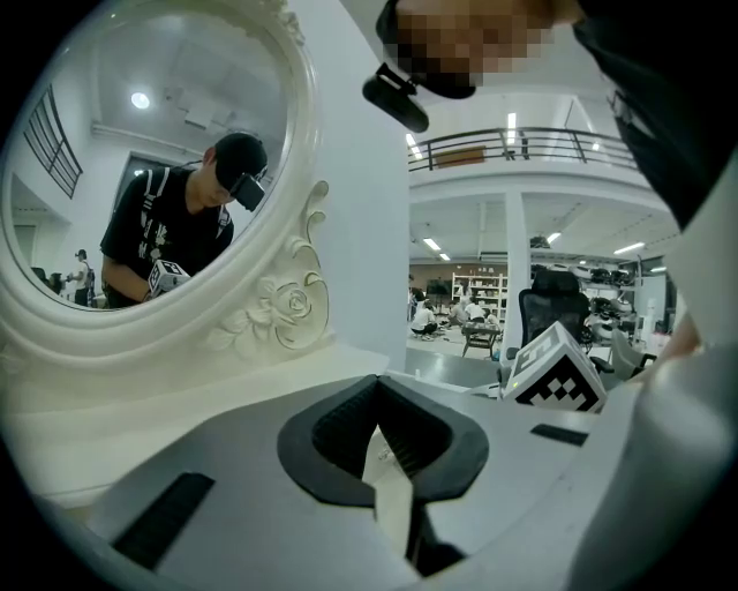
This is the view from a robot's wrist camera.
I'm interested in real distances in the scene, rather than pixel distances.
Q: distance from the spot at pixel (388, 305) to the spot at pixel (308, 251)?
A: approximately 399 mm
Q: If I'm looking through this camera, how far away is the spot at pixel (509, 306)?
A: approximately 1787 mm
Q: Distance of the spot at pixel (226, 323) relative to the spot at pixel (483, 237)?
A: approximately 4189 mm
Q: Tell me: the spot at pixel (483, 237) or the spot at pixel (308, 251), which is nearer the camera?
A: the spot at pixel (308, 251)
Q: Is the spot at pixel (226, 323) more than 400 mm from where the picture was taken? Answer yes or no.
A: no
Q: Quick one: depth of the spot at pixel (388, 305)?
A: approximately 621 mm
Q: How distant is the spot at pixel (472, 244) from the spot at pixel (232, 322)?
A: approximately 4075 mm
